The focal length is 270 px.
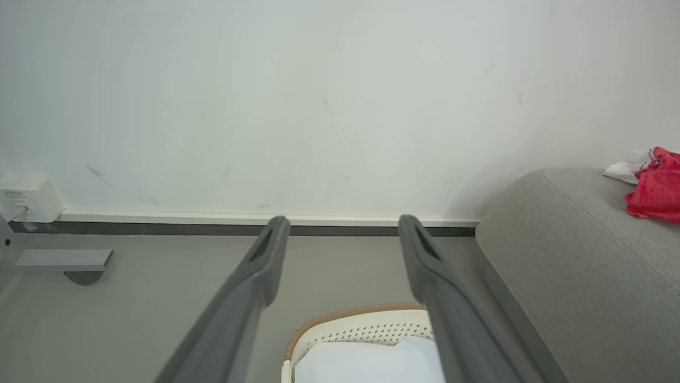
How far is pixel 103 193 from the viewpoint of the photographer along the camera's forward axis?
0.59 metres

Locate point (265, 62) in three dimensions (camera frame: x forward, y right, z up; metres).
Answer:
(0.496, -0.135, 0.234)

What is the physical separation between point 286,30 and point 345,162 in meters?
0.29

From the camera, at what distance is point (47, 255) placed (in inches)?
19.50

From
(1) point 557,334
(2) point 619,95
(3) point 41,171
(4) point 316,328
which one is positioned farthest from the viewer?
(2) point 619,95

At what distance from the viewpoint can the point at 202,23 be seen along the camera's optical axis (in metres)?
0.45

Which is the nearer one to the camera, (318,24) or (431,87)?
(318,24)

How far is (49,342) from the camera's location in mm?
440

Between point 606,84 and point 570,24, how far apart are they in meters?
0.21

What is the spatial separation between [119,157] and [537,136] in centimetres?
97.5

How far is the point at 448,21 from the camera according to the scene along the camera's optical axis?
50.4 centimetres

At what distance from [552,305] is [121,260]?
0.91 m

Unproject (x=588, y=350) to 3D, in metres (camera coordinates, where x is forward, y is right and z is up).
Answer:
(0.415, 0.406, -0.260)

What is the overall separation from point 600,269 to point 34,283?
1069mm

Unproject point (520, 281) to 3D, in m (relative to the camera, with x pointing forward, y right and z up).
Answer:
(0.558, 0.379, -0.190)

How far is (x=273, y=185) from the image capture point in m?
0.66

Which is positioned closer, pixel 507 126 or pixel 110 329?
pixel 110 329

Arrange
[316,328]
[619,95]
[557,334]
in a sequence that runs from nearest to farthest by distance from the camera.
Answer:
[316,328] → [557,334] → [619,95]

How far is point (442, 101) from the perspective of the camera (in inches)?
23.49

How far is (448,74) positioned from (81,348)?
87.1 centimetres

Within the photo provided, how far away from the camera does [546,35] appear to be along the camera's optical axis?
543mm

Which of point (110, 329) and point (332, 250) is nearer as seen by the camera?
point (110, 329)

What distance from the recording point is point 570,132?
27.40 inches
